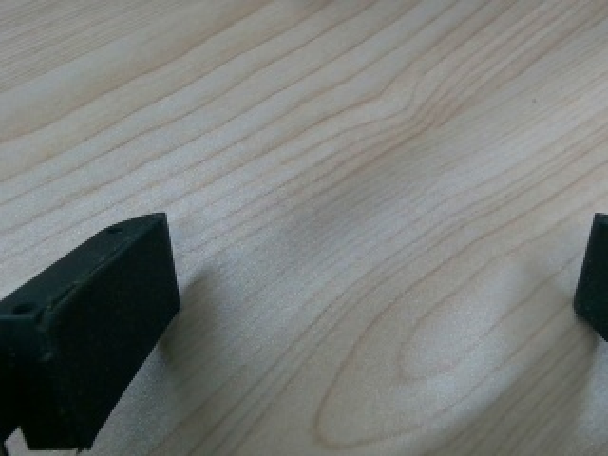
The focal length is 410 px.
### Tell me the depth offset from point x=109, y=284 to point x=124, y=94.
5.8cm

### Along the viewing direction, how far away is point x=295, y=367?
9.0cm

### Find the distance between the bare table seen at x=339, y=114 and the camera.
11.6cm

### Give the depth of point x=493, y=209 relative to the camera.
10.0cm

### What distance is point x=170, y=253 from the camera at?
8.4cm

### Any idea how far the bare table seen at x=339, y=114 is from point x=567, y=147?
6.3cm

